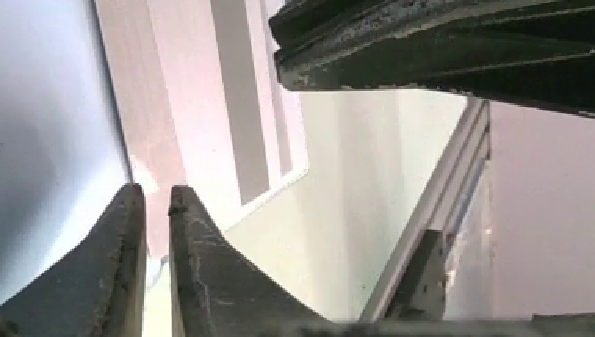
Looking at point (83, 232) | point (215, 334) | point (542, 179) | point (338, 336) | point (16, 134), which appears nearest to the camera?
point (338, 336)

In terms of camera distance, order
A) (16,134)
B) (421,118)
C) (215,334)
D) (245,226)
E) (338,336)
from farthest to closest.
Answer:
(421,118) → (245,226) → (16,134) → (215,334) → (338,336)

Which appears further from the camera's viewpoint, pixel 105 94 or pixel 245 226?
pixel 245 226

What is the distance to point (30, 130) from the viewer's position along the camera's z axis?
130mm

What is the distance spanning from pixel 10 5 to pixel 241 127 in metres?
0.084

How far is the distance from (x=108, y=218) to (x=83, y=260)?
2.1cm

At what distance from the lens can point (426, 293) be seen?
18.16 inches

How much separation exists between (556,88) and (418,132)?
0.319 m

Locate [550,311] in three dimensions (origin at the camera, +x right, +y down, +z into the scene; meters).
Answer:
(0.250, 0.143, 0.759)

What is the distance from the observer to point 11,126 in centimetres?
12.5

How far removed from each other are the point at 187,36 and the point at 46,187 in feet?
0.183

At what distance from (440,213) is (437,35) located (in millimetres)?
411

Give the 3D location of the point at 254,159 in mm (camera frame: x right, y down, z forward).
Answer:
(-13, -3, 203)

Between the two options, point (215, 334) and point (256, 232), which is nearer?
point (215, 334)

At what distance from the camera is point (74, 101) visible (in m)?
0.141

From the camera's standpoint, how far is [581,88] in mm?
141

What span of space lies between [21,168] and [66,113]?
1.7 cm

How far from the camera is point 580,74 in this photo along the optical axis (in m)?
0.140

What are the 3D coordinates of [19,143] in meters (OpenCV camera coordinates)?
(-0.056, -0.005, 0.128)

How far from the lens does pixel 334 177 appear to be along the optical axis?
0.329 metres

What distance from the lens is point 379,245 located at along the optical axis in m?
0.403

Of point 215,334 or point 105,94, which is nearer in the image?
point 215,334

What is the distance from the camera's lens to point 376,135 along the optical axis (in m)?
0.383
